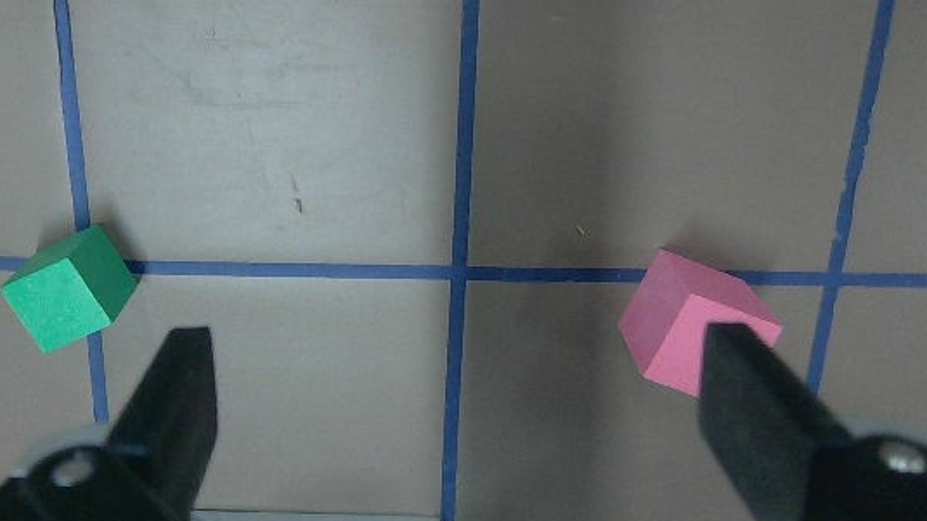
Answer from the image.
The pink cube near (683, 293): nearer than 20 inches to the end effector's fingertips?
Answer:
Yes
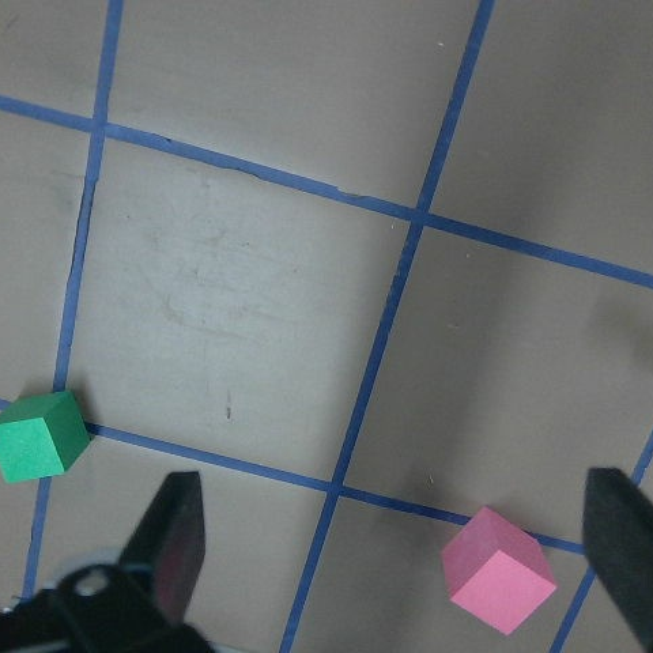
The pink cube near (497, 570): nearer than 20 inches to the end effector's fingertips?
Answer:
Yes
